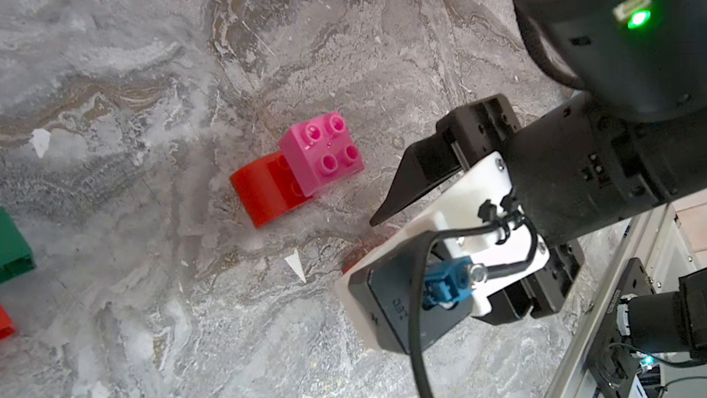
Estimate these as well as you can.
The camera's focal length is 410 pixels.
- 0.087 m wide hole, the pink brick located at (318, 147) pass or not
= yes
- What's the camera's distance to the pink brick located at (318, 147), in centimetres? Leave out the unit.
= 22
